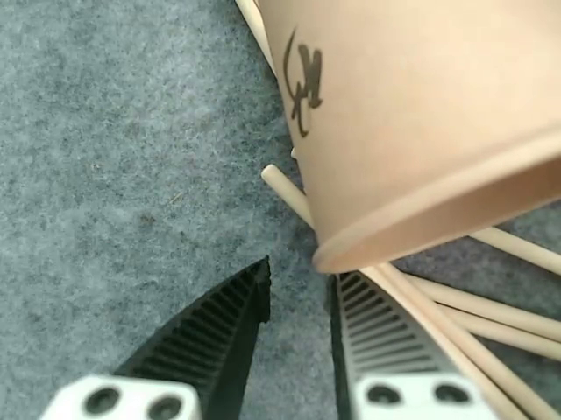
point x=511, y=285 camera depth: 0.122 meters.
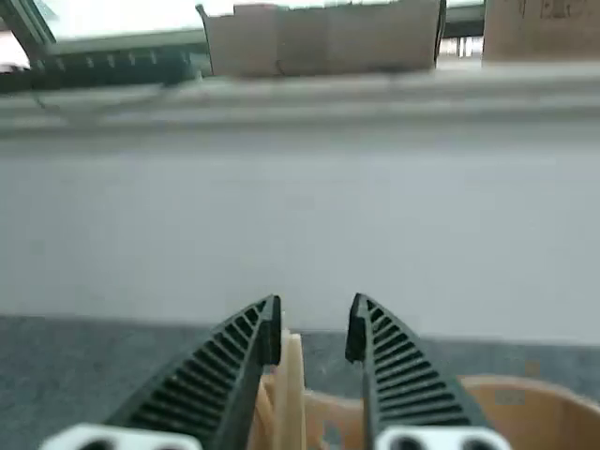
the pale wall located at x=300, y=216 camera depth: 0.416 meters.
